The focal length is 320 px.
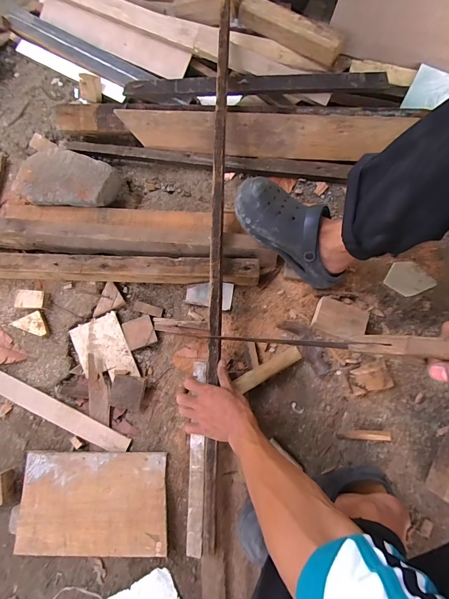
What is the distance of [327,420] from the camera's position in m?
0.64

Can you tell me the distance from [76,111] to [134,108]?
0.455ft

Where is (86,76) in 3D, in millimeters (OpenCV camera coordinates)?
(-330, -536, 779)

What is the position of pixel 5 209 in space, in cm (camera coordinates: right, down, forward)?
(-49.0, -20.2, 72.5)

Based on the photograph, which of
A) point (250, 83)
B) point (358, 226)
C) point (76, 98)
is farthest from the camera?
point (76, 98)

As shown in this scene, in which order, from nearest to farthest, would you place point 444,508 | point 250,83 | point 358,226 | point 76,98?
1. point 358,226
2. point 444,508
3. point 250,83
4. point 76,98

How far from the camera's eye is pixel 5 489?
58.6 cm

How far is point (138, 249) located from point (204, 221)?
15.2 centimetres

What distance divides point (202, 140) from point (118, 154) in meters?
0.20

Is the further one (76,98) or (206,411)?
(76,98)

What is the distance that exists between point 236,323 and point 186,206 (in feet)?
0.97

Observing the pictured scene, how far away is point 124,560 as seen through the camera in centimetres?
58.6

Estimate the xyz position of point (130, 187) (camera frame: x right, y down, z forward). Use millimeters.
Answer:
(-230, -274, 793)

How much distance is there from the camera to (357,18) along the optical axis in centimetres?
76.0

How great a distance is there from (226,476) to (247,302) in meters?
0.34

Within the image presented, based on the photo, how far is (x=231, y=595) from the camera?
54.6 cm

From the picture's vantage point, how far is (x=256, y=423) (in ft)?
1.54

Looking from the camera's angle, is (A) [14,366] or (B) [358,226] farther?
(A) [14,366]

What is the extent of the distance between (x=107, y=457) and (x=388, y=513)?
48.3cm

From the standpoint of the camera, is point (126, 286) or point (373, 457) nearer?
point (373, 457)

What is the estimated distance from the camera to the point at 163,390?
2.169ft

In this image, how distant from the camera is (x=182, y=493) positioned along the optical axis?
2.045ft

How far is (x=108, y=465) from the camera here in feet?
2.00
